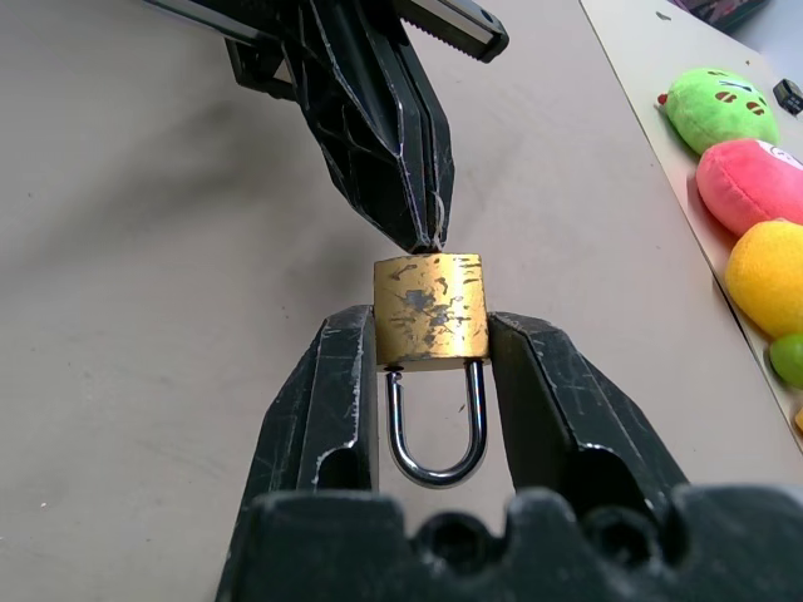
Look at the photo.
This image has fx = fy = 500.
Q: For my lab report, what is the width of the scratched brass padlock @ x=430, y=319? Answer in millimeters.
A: Around 21 millimeters, I'd say.
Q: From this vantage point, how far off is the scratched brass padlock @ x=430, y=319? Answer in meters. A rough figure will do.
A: Looks like 0.11 meters.
